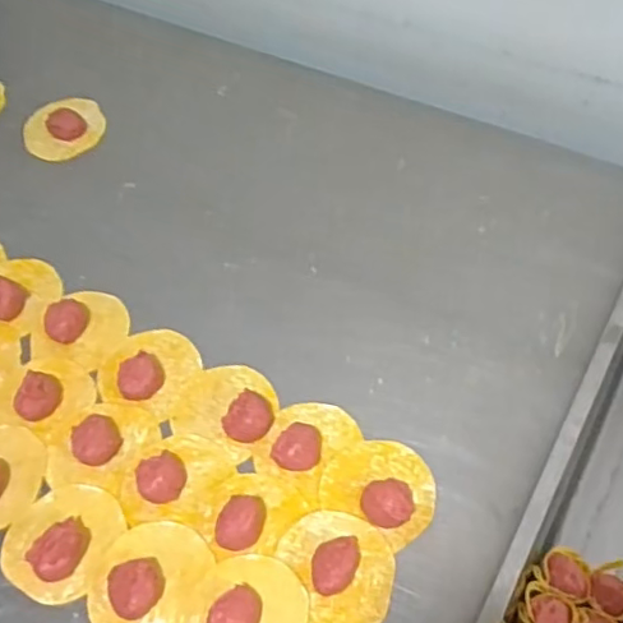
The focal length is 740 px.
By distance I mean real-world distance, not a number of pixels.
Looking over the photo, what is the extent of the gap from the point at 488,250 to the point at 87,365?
1.163 feet

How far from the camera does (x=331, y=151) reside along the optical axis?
2.430 feet

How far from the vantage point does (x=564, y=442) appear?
1.623 feet

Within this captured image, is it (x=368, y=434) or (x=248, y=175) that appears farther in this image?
(x=248, y=175)

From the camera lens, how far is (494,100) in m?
0.744

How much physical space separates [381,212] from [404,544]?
30.8cm

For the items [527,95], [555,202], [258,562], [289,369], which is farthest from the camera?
[527,95]

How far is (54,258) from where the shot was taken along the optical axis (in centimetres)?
67.9

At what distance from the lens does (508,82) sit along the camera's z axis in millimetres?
732

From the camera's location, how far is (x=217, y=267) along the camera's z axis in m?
0.660

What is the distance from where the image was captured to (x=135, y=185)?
71.3 cm

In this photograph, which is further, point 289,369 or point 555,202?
point 555,202

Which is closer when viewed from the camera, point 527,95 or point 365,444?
point 365,444

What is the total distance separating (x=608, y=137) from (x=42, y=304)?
547 mm

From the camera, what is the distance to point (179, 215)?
2.272ft

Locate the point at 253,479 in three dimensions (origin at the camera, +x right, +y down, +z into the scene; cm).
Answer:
(-4.3, 12.4, 53.9)

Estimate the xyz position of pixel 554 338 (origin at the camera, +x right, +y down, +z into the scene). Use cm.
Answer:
(19.8, 2.2, 59.2)

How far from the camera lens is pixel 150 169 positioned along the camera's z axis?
72.4cm

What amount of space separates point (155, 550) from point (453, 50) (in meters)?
0.547

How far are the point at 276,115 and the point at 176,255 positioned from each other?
0.208 meters

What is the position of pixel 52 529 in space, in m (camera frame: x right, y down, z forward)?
(-0.180, 0.152, 0.512)

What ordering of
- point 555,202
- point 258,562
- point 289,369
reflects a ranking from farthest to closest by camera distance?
point 555,202 > point 289,369 > point 258,562

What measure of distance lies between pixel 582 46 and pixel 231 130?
34.8 centimetres
